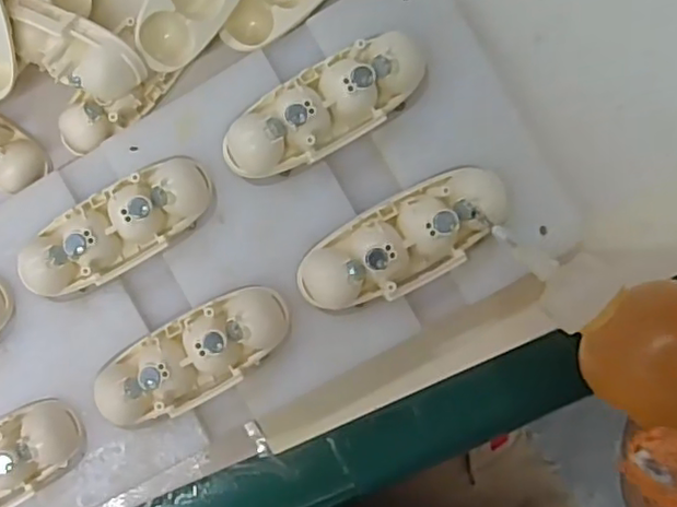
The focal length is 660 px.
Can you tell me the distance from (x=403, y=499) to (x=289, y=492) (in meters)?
0.15

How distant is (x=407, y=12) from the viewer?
0.677ft

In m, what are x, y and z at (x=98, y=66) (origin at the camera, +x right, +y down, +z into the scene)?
(-0.069, -0.054, 0.179)

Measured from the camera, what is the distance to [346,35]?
205mm

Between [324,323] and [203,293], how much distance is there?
38mm

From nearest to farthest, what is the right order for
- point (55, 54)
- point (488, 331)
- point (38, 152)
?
point (55, 54), point (38, 152), point (488, 331)

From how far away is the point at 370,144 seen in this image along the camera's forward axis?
20.7cm

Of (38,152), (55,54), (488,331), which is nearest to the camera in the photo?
(55,54)

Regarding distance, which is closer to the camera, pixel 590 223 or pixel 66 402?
pixel 66 402

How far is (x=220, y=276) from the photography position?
0.20m

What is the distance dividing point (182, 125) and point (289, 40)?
0.138 ft

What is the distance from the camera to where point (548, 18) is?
0.23m

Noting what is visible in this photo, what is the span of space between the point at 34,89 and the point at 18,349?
8.8 centimetres

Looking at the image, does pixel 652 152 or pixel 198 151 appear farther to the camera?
pixel 652 152

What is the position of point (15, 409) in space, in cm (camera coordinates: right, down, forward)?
(-10.2, 5.0, 19.6)

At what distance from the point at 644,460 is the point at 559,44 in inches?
5.18

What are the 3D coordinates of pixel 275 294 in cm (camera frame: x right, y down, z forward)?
(-2.0, 1.2, 20.0)

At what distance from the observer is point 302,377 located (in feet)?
0.67

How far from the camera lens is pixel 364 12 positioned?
206 millimetres

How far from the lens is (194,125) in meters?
0.20

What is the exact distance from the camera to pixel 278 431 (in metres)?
0.23

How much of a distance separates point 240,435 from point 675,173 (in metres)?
0.16

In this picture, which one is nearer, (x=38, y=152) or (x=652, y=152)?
(x=38, y=152)
